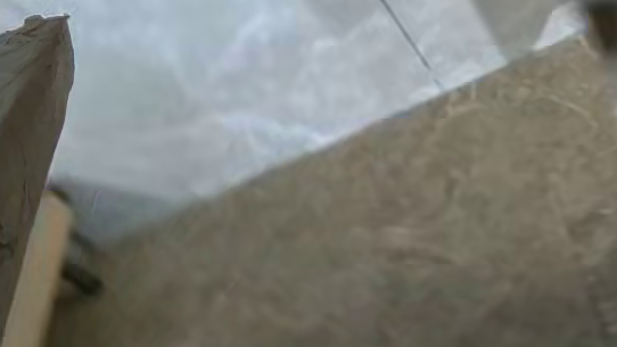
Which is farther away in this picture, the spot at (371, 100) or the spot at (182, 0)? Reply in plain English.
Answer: Comparing how far the spot at (371, 100) and the spot at (182, 0) are from the camera, the farther is the spot at (371, 100).
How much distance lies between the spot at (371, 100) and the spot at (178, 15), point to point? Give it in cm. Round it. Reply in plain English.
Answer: The distance from the spot at (371, 100) to the spot at (178, 15) is 21 cm.
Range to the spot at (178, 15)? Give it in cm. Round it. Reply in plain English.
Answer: The camera sees the spot at (178, 15) at a depth of 63 cm.
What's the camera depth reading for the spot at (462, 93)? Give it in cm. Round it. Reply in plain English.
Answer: The depth at the spot at (462, 93) is 72 cm.
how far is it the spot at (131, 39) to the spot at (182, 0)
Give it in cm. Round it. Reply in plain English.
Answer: The estimated distance from the spot at (182, 0) to the spot at (131, 39) is 7 cm.
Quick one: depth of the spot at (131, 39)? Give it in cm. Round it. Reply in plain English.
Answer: Along the camera's viewing axis, the spot at (131, 39) is 65 cm out.
